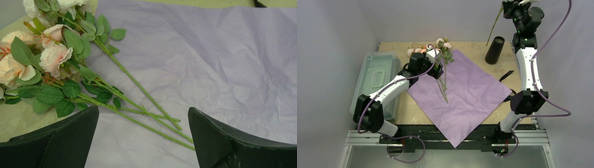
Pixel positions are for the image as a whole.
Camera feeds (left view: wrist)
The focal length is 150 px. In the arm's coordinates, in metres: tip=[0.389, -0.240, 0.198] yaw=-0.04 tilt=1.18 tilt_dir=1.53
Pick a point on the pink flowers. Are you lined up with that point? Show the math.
Pink flowers: pixel (53, 59)
Where the gripper would land, going straight down: (145, 124)
Gap right in the image ≈ -0.171 m
Gap up in the image ≈ 0.108 m
Image right, in the arm's axes = (cos(yaw), sin(yaw)) = (cos(-0.04), sin(-0.04)) = (0.999, -0.040)
Image up, in the arm's axes = (-sin(yaw), cos(yaw)) = (0.040, 0.999)
Move = gap right · image right + gap up · image up = -0.171 · (0.999, -0.040) + 0.108 · (0.040, 0.999) = (-0.167, 0.115) m
New position = tip + move = (0.389, -0.240) + (-0.167, 0.115) = (0.222, -0.125) m
Distance to move = √((-0.167)² + 0.115²) = 0.203 m
Lined up (within 0.02 m)? 0.203 ≥ 0.02, so no
